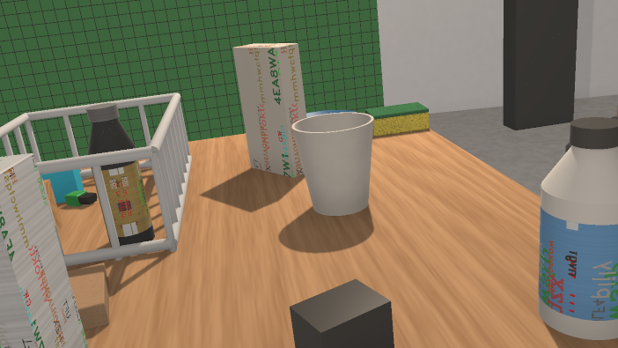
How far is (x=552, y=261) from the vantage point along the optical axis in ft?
1.228

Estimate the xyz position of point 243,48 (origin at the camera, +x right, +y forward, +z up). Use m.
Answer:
(-0.088, 0.761, 0.169)

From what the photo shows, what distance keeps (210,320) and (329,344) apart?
0.141m

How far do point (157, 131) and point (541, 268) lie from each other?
1.347 ft

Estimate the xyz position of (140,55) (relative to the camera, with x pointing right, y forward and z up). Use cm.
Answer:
(-33.8, 113.6, 23.6)

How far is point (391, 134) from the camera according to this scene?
0.924 meters

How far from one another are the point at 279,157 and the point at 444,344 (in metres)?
0.435

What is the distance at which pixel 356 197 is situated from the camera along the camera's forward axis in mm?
618

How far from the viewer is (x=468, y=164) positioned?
2.423ft

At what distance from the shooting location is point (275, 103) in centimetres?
74.6

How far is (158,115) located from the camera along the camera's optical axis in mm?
1176

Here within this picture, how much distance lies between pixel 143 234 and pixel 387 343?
333 millimetres

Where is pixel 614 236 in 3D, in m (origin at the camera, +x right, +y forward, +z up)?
(0.190, 0.346, -0.039)

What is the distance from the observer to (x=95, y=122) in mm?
570

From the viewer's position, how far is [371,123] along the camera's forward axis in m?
0.605

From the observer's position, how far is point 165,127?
2.107 feet
